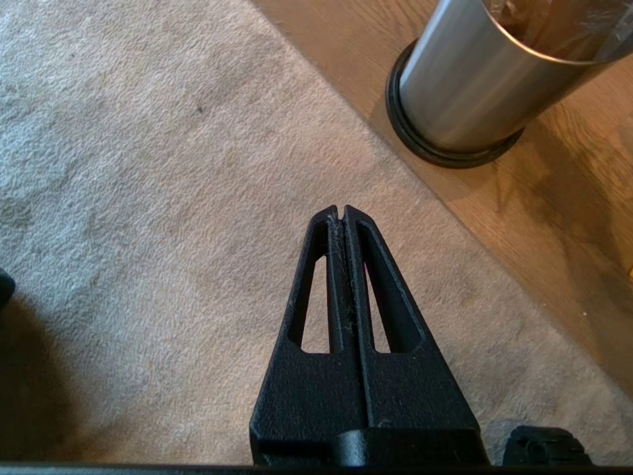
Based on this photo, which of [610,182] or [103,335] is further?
[610,182]

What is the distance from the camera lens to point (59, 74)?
683 mm

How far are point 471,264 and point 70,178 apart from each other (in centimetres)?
63.7

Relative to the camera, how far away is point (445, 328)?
0.657 meters

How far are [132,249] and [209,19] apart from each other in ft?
1.293

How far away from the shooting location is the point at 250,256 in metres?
0.658

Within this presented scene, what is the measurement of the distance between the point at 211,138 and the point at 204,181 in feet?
0.230

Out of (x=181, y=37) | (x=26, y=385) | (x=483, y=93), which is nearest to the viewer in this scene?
(x=483, y=93)

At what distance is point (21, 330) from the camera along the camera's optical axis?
633mm

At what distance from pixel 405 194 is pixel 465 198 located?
0.313ft

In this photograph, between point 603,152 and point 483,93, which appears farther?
point 603,152

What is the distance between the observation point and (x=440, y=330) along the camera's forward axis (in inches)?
25.82

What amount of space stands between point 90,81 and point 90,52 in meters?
0.050

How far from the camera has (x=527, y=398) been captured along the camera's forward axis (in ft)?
2.127

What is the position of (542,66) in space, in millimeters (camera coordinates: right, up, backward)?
(207, 157, -402)

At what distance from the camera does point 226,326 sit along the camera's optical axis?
64.3cm

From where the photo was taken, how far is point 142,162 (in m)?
0.670

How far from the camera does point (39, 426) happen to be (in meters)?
0.615

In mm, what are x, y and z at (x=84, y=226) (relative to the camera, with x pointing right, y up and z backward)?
(-358, 17, -654)

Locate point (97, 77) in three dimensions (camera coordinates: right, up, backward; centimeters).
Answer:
(-35.2, 25.7, -68.4)

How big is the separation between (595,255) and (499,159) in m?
0.211

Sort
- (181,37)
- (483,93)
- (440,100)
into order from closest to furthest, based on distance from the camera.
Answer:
(483,93) → (440,100) → (181,37)
